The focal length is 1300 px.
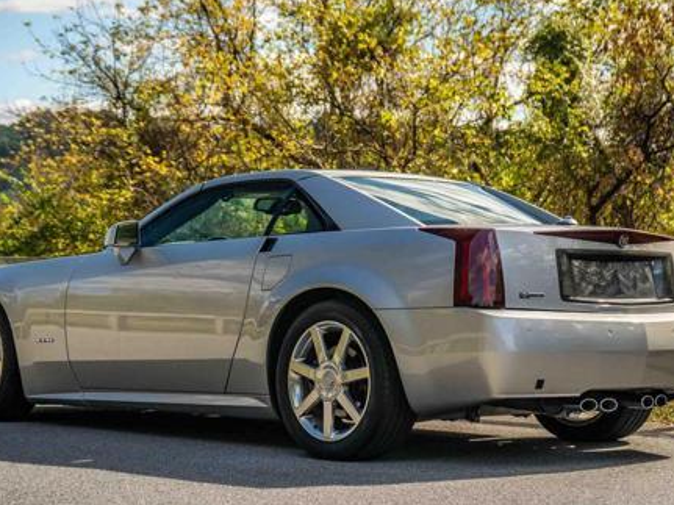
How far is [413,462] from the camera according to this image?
6.35 meters

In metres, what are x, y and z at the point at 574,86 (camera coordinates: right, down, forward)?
(3.45, -2.40, 18.91)

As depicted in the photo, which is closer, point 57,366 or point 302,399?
point 302,399

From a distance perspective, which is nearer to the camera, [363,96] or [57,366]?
[57,366]

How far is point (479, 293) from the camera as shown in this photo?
5.91 m

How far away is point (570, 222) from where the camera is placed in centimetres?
696

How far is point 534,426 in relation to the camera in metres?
8.18

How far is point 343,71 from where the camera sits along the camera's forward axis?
16282mm

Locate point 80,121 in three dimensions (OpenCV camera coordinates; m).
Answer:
(-5.29, -2.71, 26.71)

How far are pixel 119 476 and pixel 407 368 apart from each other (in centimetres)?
143

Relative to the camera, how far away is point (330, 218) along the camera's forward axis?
6.68 meters

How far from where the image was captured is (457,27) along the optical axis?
1763cm

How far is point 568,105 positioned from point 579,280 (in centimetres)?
1304

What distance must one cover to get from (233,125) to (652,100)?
5.86 meters

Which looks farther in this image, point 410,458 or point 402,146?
point 402,146

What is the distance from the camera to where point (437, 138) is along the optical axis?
15.3 metres

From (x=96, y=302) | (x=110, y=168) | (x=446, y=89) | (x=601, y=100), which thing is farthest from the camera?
(x=110, y=168)

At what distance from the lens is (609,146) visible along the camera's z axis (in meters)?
18.3

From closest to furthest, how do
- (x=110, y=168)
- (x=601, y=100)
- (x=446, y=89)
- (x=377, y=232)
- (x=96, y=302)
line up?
(x=377, y=232), (x=96, y=302), (x=446, y=89), (x=601, y=100), (x=110, y=168)

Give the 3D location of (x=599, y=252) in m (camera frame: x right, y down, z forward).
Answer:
(1.27, 0.00, 6.30)

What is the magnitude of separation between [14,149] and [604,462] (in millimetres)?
27159

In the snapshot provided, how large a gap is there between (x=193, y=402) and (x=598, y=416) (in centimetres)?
227

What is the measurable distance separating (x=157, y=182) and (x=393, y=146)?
242 inches
